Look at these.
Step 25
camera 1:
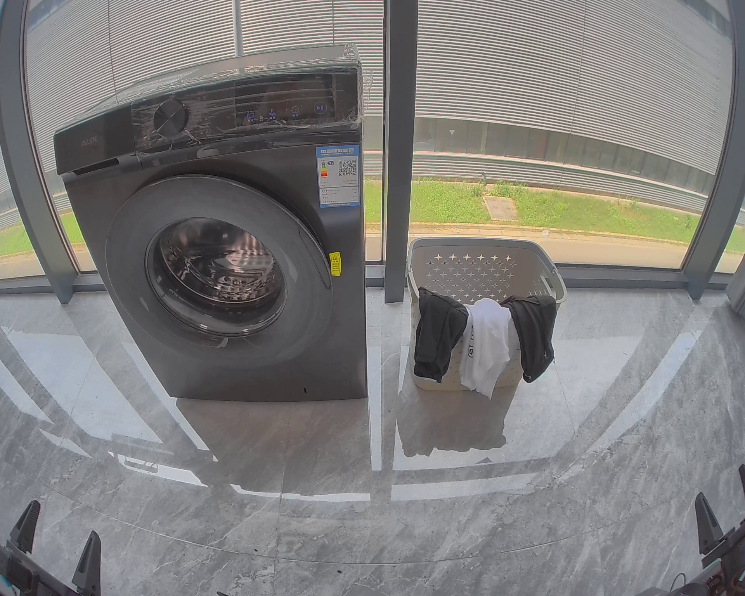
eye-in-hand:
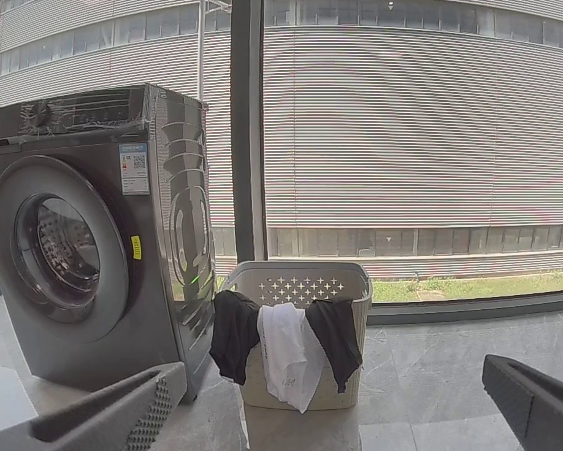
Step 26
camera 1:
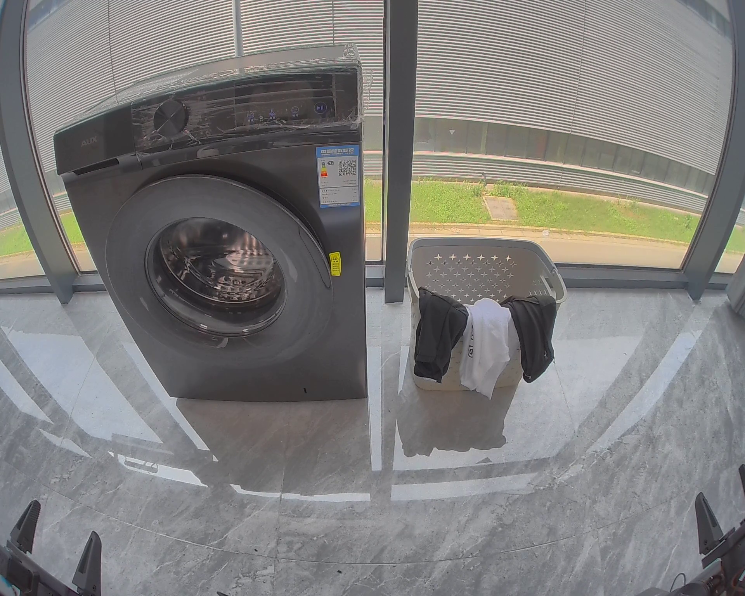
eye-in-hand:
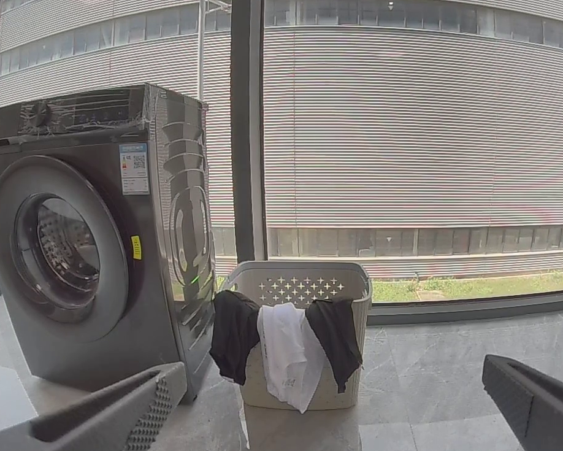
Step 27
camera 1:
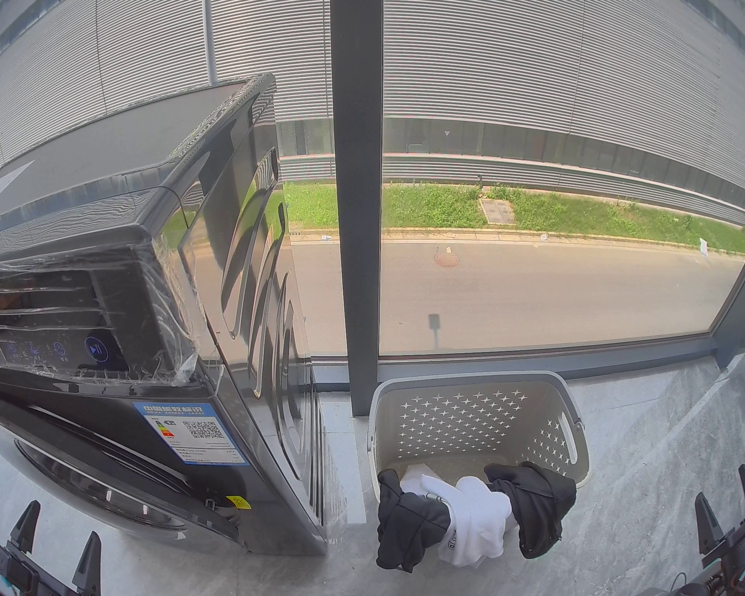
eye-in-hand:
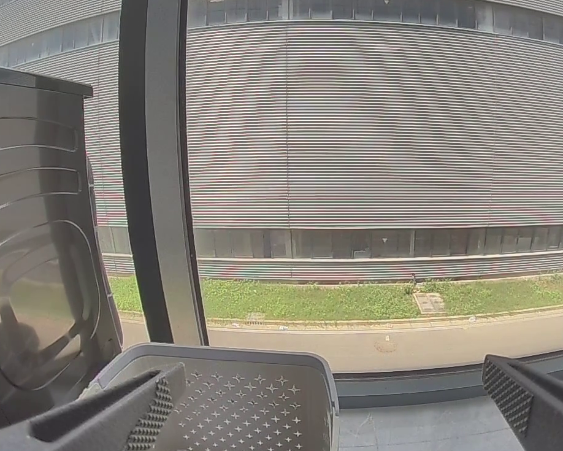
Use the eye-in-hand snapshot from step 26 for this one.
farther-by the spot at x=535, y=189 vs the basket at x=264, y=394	0.221m
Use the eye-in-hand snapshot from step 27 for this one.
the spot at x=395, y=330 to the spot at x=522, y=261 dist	0.409m
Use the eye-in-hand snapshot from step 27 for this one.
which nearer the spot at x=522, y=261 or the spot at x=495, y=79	the spot at x=495, y=79
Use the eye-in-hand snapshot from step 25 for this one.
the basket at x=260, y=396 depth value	0.812m
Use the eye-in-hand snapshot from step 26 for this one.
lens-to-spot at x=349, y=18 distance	0.974m
